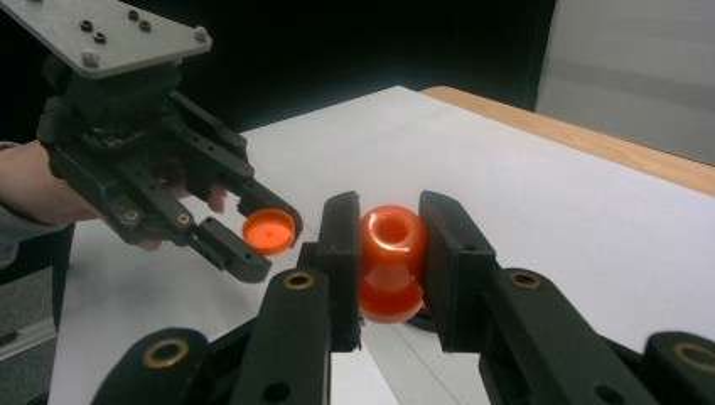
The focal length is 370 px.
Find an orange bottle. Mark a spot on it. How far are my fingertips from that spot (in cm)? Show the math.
Where the fingertips would meet: pixel (385, 223), depth ≈ 11.2 cm
Orange bottle: pixel (393, 233), depth ≈ 9.7 cm
Forward = object depth - fingertip depth = 9.7 - 11.2 = -1.5 cm
Right of the fingertips ≈ 0.1 cm
Down from the fingertips ≈ 0.2 cm
Total distance = √(forward² + right² + down²) = √((-1.5)² + 0.1² + 0.2²) = 1.5 cm
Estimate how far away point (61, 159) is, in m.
0.17
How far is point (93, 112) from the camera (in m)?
0.16
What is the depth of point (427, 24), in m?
1.03
